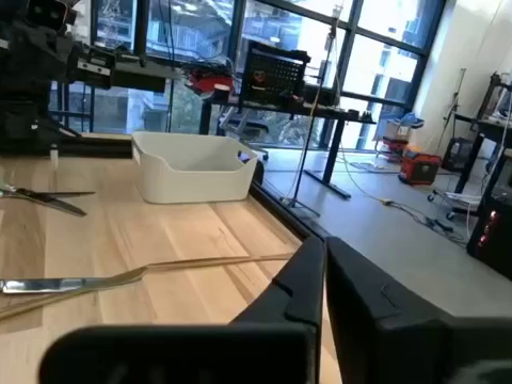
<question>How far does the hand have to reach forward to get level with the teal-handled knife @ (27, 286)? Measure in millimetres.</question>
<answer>171 millimetres</answer>
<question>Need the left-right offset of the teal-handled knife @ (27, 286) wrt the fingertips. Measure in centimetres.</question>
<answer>25.7 centimetres left</answer>
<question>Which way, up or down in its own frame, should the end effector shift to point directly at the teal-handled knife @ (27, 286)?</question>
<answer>down</answer>
